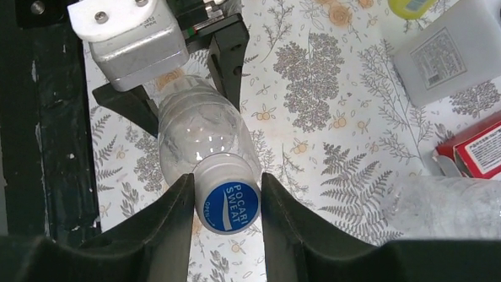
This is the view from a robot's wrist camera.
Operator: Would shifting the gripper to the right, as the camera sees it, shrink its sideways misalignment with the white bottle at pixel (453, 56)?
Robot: yes
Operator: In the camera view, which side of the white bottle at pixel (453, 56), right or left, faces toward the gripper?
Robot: left
